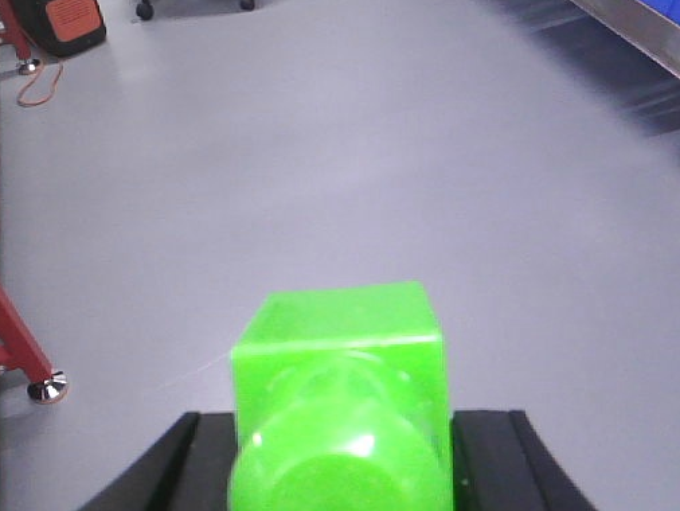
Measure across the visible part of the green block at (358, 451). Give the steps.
True size: about 3.1 cm
Opposite edges: (239, 457), (450, 448)
Size in pixels = sqrt((450 - 239)^2 + (457 - 448)^2) = 211 px
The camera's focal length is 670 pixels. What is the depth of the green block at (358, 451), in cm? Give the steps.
Distance from the camera = focal length * true size / size in pixels = 670 * 3.1 / 211 = 9.8 cm
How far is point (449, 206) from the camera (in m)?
1.766
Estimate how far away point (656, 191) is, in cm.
180.1
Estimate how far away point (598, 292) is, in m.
1.569
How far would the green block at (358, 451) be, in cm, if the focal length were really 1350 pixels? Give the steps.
Distance from the camera = focal length * true size / size in pixels = 1350 * 3.1 / 211 = 19.8 cm
